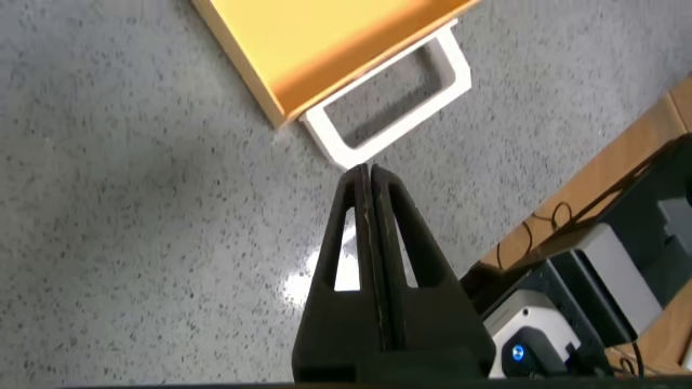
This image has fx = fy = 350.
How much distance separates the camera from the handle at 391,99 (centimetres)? The handle at 391,99 sits about 31.8 cm away.
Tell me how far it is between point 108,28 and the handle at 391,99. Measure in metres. Straight line: 0.230 m.
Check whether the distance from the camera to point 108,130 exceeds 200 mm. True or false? True.
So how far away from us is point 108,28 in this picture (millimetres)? The depth is 255 mm.
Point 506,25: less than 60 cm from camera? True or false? True.
